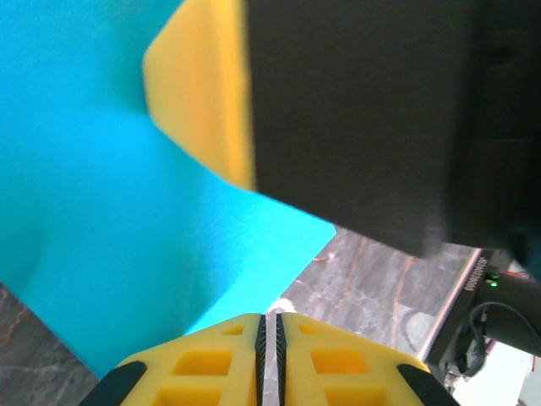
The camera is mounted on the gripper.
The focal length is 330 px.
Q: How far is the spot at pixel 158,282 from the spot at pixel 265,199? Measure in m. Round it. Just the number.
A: 0.04
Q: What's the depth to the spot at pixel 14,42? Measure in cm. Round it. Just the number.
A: 6
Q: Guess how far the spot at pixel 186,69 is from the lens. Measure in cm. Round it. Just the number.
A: 6
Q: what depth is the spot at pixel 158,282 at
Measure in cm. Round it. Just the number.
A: 9
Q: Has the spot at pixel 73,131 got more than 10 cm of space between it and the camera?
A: Nope
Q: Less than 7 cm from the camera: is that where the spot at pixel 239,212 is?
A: Nope
